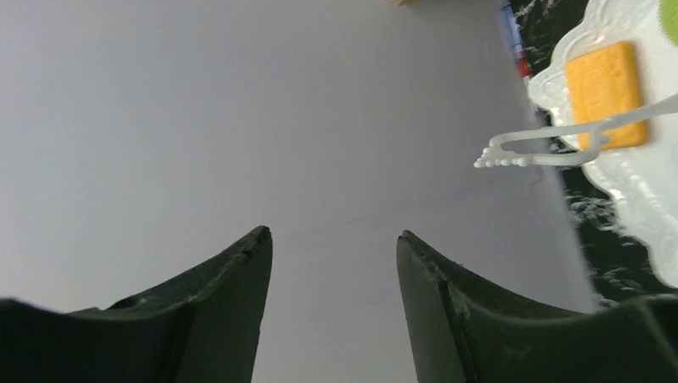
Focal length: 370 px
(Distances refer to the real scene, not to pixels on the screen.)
range pixel (468, 135) to pixel (483, 232) - 6 in
3D distance between pixel (405, 340) and pixel (279, 62) - 19 in
more remote of pixel (84, 249) and pixel (468, 135) - pixel (468, 135)
depth offset pixel (306, 187) relative to pixel (663, 263) - 15 in
